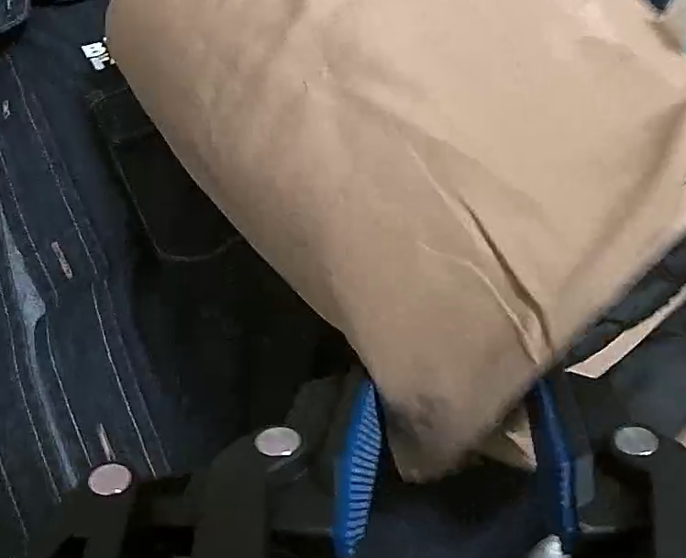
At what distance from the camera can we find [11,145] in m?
0.262

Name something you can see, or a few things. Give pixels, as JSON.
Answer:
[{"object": "tan jacket", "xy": [419, 116]}]

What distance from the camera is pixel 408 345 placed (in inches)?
4.28

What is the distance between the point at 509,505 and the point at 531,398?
0.473ft

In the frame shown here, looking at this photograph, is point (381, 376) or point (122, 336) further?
point (122, 336)

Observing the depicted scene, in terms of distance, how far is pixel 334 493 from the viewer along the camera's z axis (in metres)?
0.081

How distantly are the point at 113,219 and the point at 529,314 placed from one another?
211mm

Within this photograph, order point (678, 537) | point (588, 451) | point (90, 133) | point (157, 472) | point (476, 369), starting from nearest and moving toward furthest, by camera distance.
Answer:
point (678, 537) < point (588, 451) < point (476, 369) < point (157, 472) < point (90, 133)

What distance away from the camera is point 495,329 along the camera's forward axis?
0.331 ft

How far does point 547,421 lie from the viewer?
9.1cm

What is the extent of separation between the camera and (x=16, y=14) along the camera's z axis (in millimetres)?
284

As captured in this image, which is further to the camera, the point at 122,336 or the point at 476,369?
the point at 122,336

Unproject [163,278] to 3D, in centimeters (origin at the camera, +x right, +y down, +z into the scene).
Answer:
(-7.9, 0.2, 23.9)

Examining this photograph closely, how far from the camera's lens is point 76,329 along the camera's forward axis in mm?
223

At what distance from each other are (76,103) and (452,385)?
0.268 metres

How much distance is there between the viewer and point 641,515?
67 mm

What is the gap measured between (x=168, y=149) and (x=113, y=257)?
0.064m

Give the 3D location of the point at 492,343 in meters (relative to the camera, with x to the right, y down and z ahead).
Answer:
(0.027, 0.012, 0.101)
